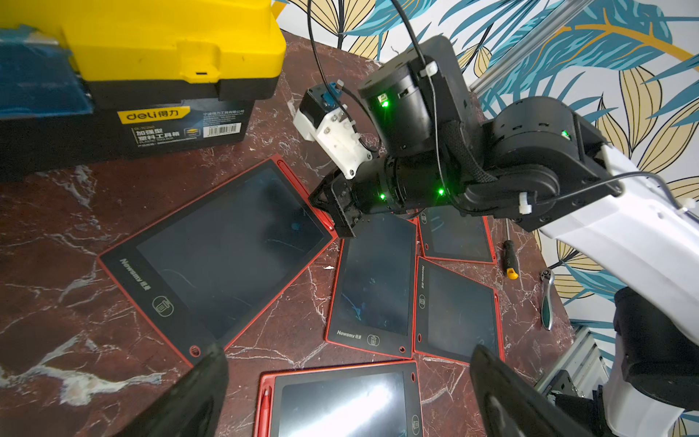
1. Which one's nearer, pixel (541, 276) or pixel (210, 85)?
pixel (210, 85)
2. Looking at this photo, what's the depth of pixel (240, 67)? In metres, please.
roughly 0.204 m
3. What's the distance from my viewpoint to pixel (292, 231)? In metres, please.
roughly 0.330 m
4. Ranking pixel (508, 239) and pixel (220, 106) by distance from the camera, which comes out farther?
pixel (508, 239)
5. Report the depth value at pixel (467, 424). In metres, please.
roughly 0.377 m
6. Please give distance of pixel (292, 231) from pixel (508, 239). In metres, please.
roughly 0.533 m
7. Distance of pixel (240, 67) relative to pixel (467, 424)? In metres, please.
roughly 0.528 m
